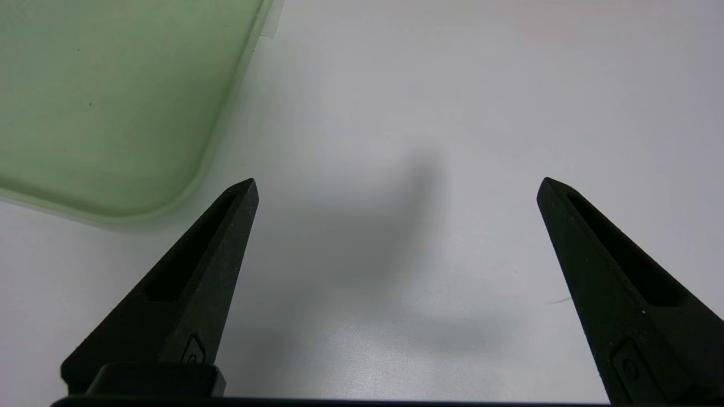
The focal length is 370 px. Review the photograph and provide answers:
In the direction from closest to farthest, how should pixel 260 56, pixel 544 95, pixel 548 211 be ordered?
pixel 548 211
pixel 260 56
pixel 544 95

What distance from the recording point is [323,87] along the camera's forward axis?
0.191 m

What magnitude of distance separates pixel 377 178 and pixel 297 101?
57mm

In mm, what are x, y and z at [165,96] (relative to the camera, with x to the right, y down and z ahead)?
(-94, -52, 173)

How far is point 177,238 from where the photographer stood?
0.166m

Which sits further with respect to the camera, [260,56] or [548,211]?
[260,56]

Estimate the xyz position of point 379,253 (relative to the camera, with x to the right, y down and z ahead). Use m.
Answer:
(0.008, 0.024, 0.183)

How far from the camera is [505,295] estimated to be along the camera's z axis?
0.635ft

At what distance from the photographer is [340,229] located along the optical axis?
0.595 feet

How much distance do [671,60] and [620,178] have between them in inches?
3.92

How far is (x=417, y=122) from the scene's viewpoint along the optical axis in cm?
19.9

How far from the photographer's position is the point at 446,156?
199 millimetres

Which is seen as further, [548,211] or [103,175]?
[103,175]

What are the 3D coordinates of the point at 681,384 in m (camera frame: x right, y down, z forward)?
(0.053, 0.030, 0.061)

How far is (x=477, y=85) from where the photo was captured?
21.0cm

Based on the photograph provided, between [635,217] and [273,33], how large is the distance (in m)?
0.233

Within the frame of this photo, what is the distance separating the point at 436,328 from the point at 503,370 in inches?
1.66

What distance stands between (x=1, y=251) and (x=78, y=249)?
0.028 metres

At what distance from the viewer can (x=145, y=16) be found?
0.578 feet

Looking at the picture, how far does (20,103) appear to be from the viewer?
160mm

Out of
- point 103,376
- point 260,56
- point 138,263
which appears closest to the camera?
point 103,376

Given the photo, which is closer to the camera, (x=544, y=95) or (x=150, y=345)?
(x=150, y=345)

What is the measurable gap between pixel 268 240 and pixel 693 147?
0.273m
